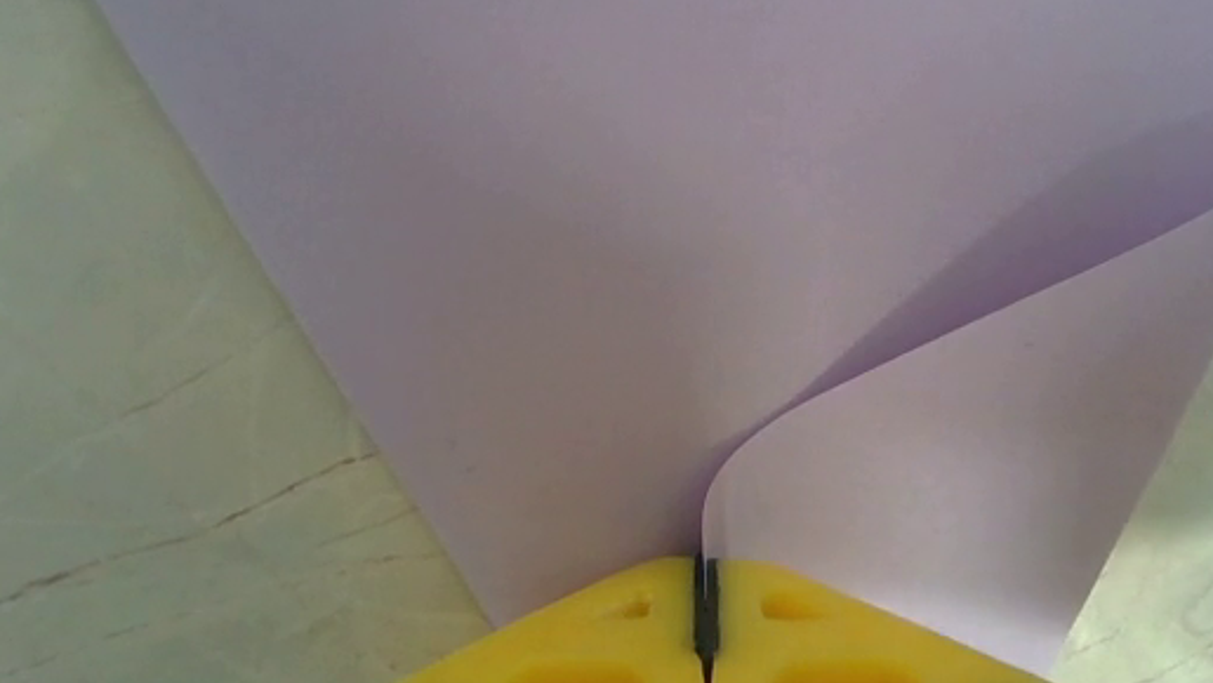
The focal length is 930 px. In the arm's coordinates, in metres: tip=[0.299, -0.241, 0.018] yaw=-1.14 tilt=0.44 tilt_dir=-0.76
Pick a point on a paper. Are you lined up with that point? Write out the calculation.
Paper: pixel (804, 81)
Where the gripper would land: (700, 601)
Error right in the picture ≈ 0.009 m
Error up in the picture ≈ 0.052 m
Picture right, in the arm's axes = (cos(yaw), sin(yaw)) = (cos(-1.14), sin(-1.14)) = (0.418, -0.909)
Picture up, in the arm's axes = (-sin(yaw), cos(yaw)) = (0.909, 0.418)
Move = error right × picture right + error up × picture up = 0.009 × (0.418, -0.909) + 0.052 × (0.909, 0.418) = (0.051, 0.014) m
Target = tip + move = (0.299, -0.241) + (0.051, 0.014) = (0.350, -0.227) m
Distance to move = √(0.051² + 0.014²) = 0.053 m
Lined up (within 0.02 m)? 0.053 ≥ 0.02, so no
